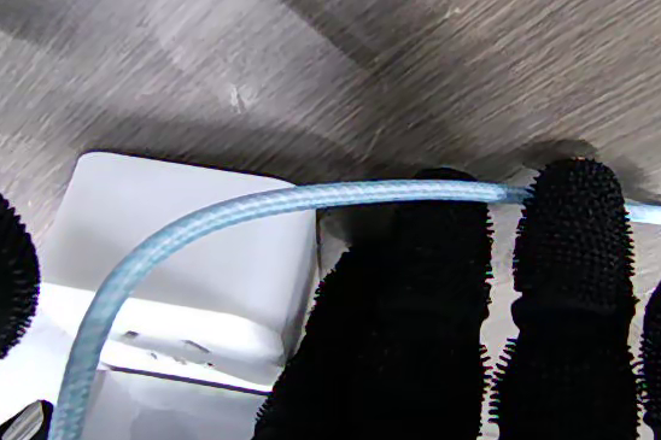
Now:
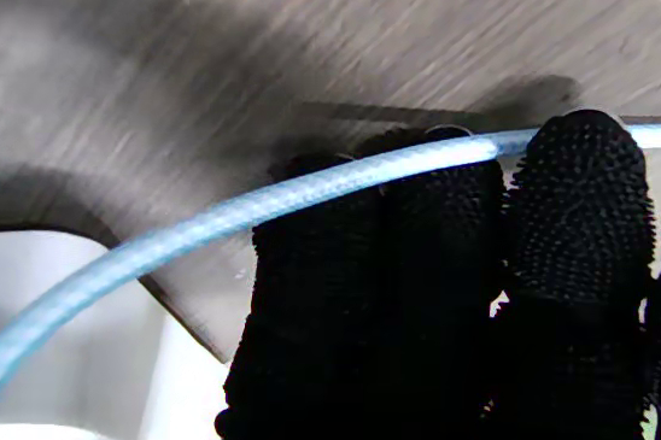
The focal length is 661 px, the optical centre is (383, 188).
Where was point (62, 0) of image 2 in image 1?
[364, 0]
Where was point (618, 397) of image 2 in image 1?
on the gripper
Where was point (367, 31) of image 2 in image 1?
[565, 60]
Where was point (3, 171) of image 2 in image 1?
[254, 123]
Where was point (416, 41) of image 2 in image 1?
[600, 73]
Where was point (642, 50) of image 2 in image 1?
out of view
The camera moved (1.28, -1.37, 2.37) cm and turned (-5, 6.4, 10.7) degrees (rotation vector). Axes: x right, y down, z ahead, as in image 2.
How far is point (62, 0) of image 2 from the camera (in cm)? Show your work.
Same point in image 1: (364, 0)
Lens distortion: small
Without the rotation = (364, 0) rotated by (5, -6.4, -10.7) degrees = (247, -52)
Parallax in x = 247 − 62 = 185 px
Pixels from centre = 247 − 383 = -136 px
Depth = (focal length × move right − pixels from centre × move ahead) ÷ parallax = (661 × 1.28 − (-136) × 2.37) ÷ 185 = (846.08 − (-322.32)) ÷ 185 = 1168.4 ÷ 185 = 6.3 cm
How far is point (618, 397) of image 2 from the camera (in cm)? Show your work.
Same point in image 1: it moves with the camera, so can't triangulate
Estimated depth ≈ 9.8 cm
